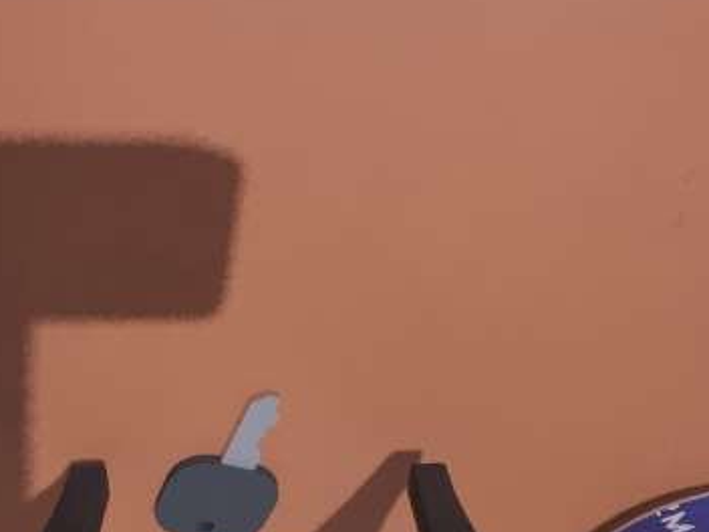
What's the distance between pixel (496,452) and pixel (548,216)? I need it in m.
The distance is about 0.06 meters.

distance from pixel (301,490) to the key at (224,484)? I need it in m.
Straight line: 0.02 meters.

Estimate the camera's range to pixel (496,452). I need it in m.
About 0.16 meters.

